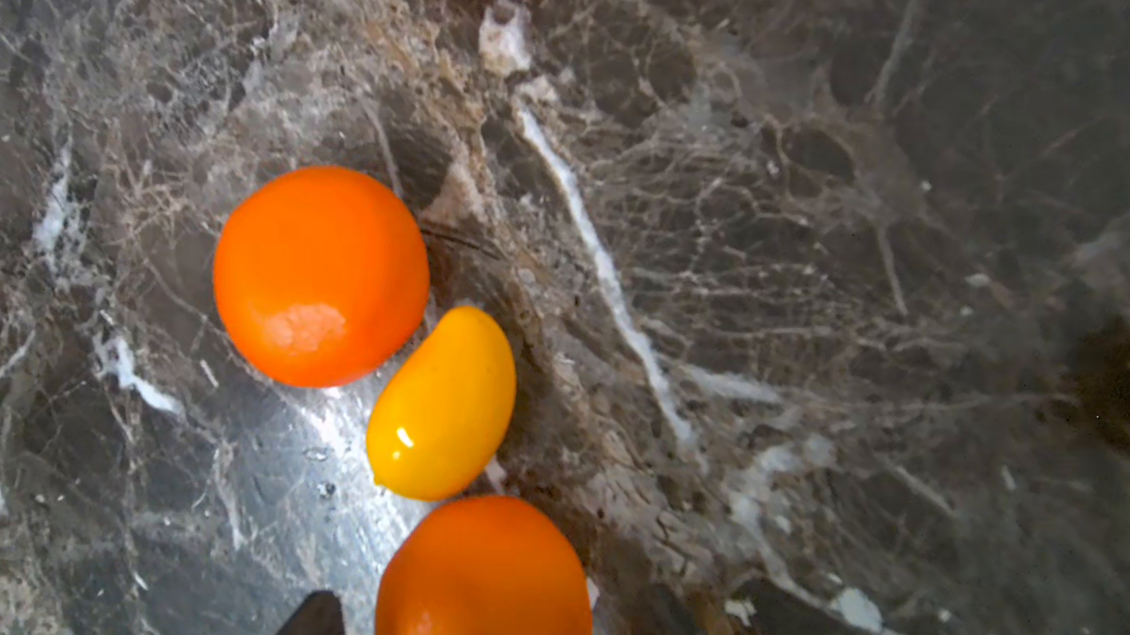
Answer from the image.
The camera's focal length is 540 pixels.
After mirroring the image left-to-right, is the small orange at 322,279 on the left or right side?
Right.
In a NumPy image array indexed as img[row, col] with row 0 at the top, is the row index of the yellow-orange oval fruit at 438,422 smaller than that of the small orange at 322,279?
No.
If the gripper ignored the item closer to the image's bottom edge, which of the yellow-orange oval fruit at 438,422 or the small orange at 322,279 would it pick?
The small orange.
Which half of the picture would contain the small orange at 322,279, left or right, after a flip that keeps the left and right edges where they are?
Left.
